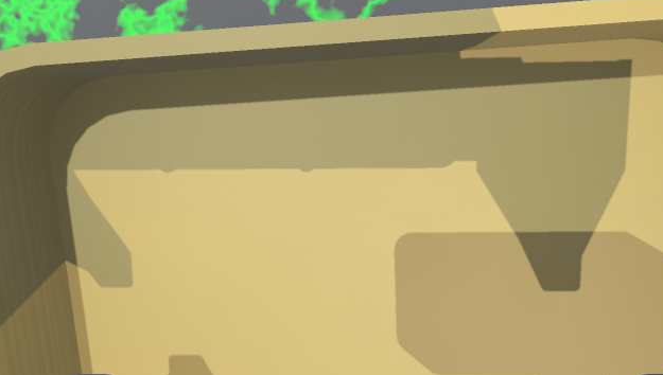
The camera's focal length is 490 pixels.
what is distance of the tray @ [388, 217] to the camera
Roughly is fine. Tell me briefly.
Close to 130 millimeters.
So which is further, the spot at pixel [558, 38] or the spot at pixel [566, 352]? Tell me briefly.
Probably the spot at pixel [566, 352].
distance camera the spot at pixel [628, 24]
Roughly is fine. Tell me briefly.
That's 95 millimeters.
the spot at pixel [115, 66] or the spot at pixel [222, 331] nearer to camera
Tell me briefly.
The spot at pixel [115, 66].
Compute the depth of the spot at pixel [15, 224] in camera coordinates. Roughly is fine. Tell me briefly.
It's about 122 millimeters away.
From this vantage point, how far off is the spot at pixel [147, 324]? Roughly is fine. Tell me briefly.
It's about 142 millimeters away.
